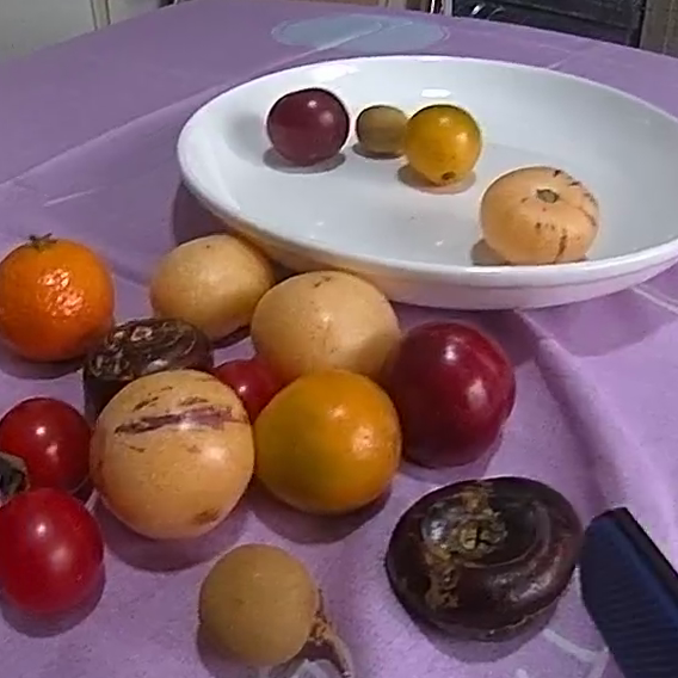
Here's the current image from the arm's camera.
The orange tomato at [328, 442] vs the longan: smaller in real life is the longan.
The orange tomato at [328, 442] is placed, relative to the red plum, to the left in this shot.
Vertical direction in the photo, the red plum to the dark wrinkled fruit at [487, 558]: down.
